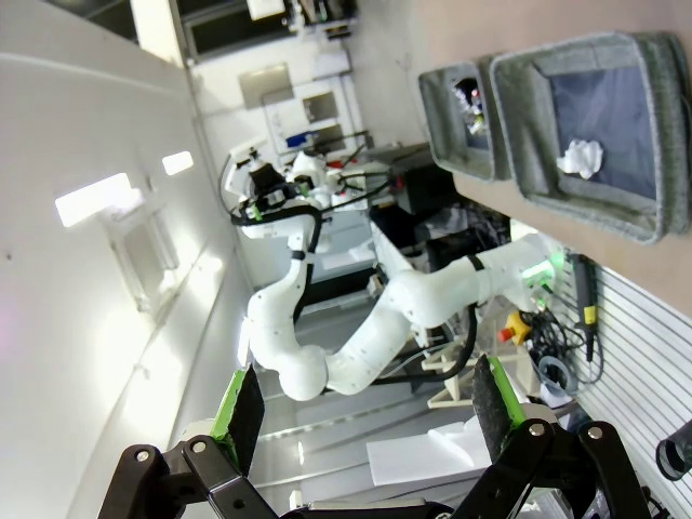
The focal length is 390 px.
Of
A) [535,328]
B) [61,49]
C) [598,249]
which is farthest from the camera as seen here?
[61,49]

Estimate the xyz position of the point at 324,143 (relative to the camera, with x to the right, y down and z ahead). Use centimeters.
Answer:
(-25.9, -185.6, 553.5)

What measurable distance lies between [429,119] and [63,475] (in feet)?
6.701

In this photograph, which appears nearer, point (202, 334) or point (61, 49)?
point (61, 49)

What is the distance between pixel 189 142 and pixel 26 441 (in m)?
4.396

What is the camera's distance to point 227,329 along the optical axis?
14.022ft

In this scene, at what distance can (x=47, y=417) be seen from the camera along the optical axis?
138.6 cm

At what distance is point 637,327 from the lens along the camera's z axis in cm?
61.4

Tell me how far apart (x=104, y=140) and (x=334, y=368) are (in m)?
2.877

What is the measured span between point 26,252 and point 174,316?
1.626m

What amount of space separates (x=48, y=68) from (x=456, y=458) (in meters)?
3.188

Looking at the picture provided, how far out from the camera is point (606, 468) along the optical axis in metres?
0.074

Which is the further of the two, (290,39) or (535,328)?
(290,39)

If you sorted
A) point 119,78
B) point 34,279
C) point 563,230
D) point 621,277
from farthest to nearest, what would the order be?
point 119,78
point 34,279
point 621,277
point 563,230

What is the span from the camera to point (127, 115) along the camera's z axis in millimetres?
3141

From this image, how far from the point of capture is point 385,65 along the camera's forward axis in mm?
3768

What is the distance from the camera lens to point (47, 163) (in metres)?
1.880

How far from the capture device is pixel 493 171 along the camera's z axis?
62.7 cm

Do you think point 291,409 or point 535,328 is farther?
point 291,409

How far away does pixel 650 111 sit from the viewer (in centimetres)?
25.9

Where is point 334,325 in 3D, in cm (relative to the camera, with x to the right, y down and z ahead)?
(-10.3, 68.6, 497.0)

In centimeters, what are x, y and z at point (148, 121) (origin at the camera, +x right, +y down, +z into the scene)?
(-203.6, -157.3, 361.0)

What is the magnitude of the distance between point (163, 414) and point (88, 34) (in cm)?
325.5
